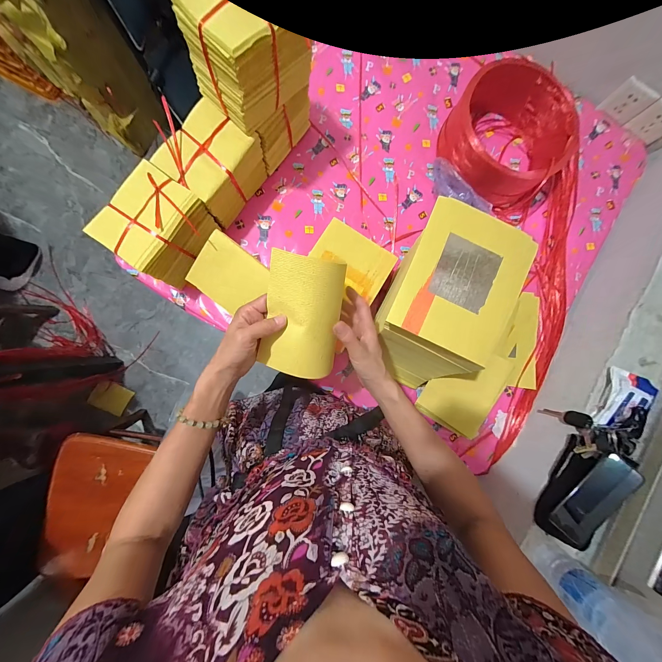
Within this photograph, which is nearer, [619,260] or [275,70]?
[275,70]

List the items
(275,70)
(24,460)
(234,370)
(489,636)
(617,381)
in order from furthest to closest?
(24,460), (617,381), (275,70), (234,370), (489,636)

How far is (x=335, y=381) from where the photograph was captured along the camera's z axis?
2.092 ft

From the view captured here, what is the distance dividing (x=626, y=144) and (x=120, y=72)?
1642 mm

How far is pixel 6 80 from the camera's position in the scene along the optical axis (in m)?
1.241

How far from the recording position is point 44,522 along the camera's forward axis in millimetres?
824

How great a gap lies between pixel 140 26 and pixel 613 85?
4.432ft

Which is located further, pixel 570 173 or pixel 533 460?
pixel 570 173

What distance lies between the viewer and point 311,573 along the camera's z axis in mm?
192

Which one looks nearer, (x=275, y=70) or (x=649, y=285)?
(x=275, y=70)

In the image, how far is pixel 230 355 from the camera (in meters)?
0.330

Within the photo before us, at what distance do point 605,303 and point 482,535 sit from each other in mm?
641

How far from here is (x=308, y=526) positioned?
0.718ft

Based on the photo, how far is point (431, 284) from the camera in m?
0.411

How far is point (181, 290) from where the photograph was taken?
0.610m

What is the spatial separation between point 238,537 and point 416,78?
979 millimetres

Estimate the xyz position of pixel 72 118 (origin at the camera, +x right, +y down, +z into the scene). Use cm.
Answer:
(-119.4, -98.5, 128.7)

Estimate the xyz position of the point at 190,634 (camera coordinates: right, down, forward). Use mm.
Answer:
(-82, 178, 163)

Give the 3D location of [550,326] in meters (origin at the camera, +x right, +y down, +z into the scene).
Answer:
(0.544, -0.010, 0.690)

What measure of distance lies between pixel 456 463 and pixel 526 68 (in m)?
0.847

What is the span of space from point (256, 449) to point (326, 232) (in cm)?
41.7

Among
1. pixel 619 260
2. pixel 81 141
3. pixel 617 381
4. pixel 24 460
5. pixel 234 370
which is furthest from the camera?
pixel 81 141

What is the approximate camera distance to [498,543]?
12.14 inches
